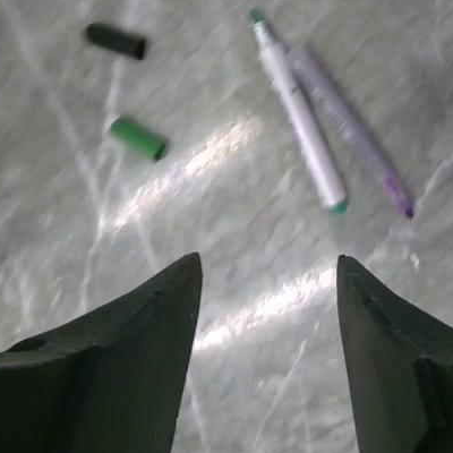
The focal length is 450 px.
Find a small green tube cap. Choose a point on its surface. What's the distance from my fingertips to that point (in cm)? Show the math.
Where the fingertips would meet: pixel (266, 267), depth ≈ 14.9 cm
Small green tube cap: pixel (127, 129), depth ≈ 24.7 cm
Ahead = object depth - fingertip depth = 24.7 - 14.9 = 9.8 cm
Right of the fingertips ≈ -8.1 cm
Down from the fingertips ≈ -6.4 cm
Straight-line distance = √(ahead² + right² + down²) = √(9.8² + (-8.1)² + (-6.4)²) = 14.2 cm
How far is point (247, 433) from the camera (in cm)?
30.1
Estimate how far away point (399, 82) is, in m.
0.222
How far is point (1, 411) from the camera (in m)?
0.050
